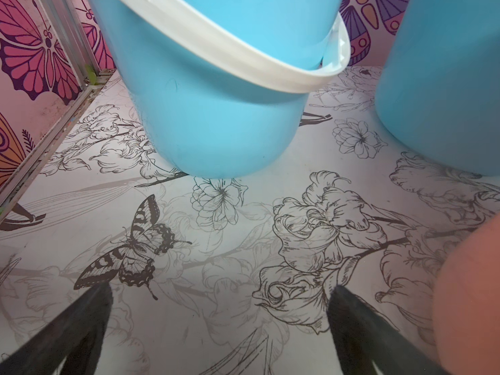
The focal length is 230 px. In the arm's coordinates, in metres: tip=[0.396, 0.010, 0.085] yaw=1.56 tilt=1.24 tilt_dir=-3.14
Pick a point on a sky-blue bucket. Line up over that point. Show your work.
Sky-blue bucket: pixel (220, 125)
Where the gripper would land: (224, 336)
Offset right in the picture ≈ 0.002 m
Offset up in the picture ≈ 0.101 m
Picture right, in the arm's axes = (cos(yaw), sin(yaw)) = (cos(1.56), sin(1.56)) = (0.011, 1.000)
Picture up, in the arm's axes = (-sin(yaw), cos(yaw)) = (-1.000, 0.011)
Move = offset right × picture right + offset up × picture up = 0.002 × (0.011, 1.000) + 0.101 × (-1.000, 0.011) = (-0.101, 0.003) m
Goal = tip + move = (0.396, 0.010) + (-0.101, 0.003) = (0.295, 0.013) m
Length of the move = √((-0.101)² + 0.003²) = 0.101 m
Lined up before the move (within 0.02 m)? 0.101 ≥ 0.02, so no
